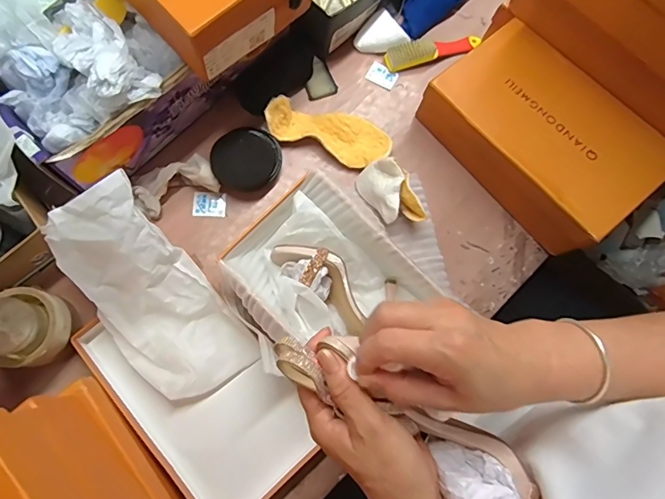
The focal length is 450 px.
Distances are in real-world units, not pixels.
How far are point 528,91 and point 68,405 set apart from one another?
2.162 ft

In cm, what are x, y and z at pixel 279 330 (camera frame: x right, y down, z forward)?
(-6.3, 9.0, 51.7)

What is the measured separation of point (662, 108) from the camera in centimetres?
57.1

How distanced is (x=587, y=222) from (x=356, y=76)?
14.88 inches

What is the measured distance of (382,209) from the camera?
61.5 cm

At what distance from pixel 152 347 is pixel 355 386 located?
334mm

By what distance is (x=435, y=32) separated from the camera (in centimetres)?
75.6

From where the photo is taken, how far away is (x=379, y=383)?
0.303 meters

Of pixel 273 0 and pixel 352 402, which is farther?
pixel 273 0

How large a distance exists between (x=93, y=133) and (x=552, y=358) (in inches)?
19.46

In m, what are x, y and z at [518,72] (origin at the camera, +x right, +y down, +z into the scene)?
(0.248, -0.241, 0.616)

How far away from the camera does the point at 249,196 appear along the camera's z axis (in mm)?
633

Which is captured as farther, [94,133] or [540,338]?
[94,133]

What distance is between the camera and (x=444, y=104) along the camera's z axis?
61.9 centimetres

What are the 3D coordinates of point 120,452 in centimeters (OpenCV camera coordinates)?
(-22.0, 20.7, 46.4)

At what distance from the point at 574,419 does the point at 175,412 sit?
439mm

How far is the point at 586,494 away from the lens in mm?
276

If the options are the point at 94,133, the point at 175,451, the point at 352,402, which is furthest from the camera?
the point at 175,451

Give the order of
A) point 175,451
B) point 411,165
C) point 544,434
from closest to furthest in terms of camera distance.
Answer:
1. point 544,434
2. point 175,451
3. point 411,165

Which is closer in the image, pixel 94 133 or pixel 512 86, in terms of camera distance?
pixel 94 133

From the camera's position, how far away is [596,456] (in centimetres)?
29.6

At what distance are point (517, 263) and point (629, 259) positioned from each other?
53.8 centimetres

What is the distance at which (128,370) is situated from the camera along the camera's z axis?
0.563 meters
